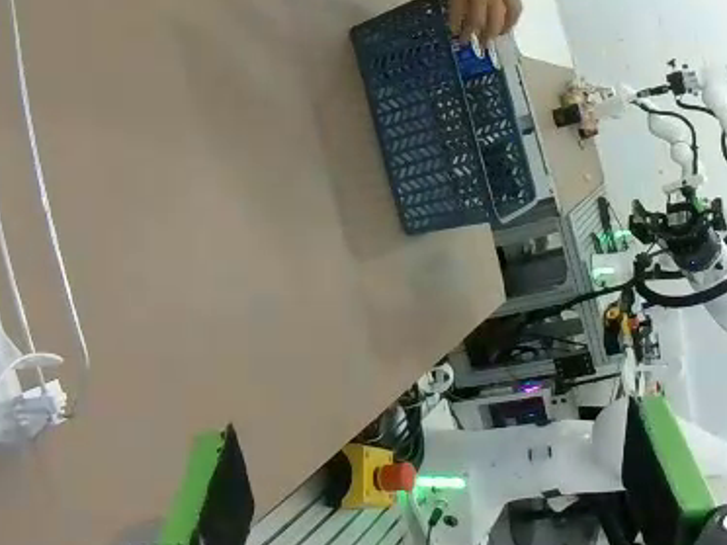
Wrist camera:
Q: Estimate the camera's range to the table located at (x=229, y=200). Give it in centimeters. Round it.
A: 59 cm.
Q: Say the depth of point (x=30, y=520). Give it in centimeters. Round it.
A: 37 cm.
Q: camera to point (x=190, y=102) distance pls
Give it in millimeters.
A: 568 mm.
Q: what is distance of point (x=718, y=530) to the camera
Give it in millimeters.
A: 95 mm.
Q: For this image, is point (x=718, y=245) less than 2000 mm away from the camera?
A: Yes.
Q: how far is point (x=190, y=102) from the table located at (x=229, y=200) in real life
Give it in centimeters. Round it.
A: 9 cm.
